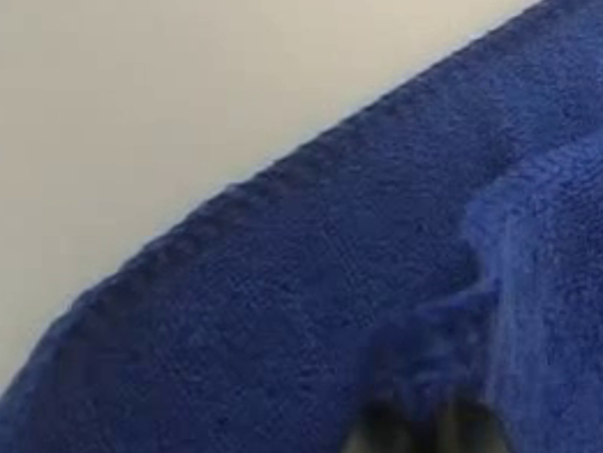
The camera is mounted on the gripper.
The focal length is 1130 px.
**camera distance: pixel (15, 169) less than pixel (504, 17)?**
yes

**I want to know how far pixel (91, 144) is from the camera. I need it in mm. A rough figure will do. Digits only.**
181

**Could you tell me how far apart pixel (91, 144) and pixel (504, 17) really are (mm)? A rough figure will do. Digits only.**
86

**what is distance of pixel (169, 63) to the camera
I need it in mm. A rough figure will do. Digits only.**
191

**From this vantage point, how far off is pixel (250, 63) (mm)? A rough figure will do. Digits only.**
196

**How far off is pixel (130, 75) from whoever took this picture (mm)? A rough figure will do. Digits only.**
187

**How far back from the lens is pixel (183, 119) (mm)? A rough figure will do. Digits only.**
189

